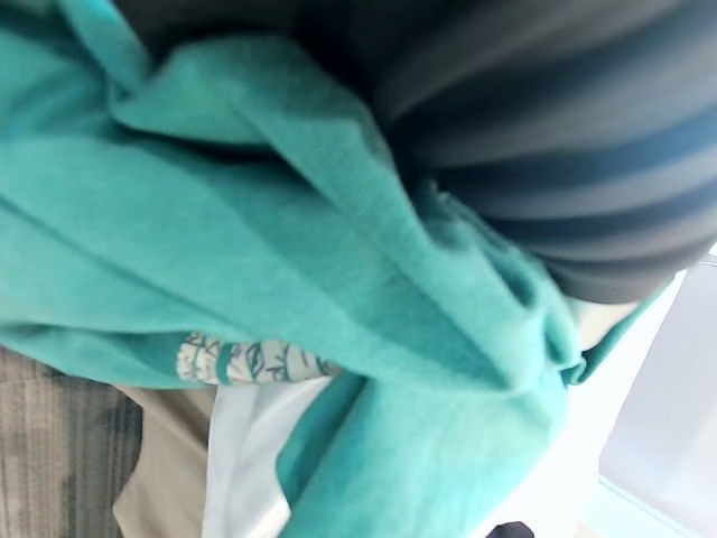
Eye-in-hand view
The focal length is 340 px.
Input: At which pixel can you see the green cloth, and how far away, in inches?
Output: (279, 258), 2.9in
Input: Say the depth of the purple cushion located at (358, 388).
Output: Not found
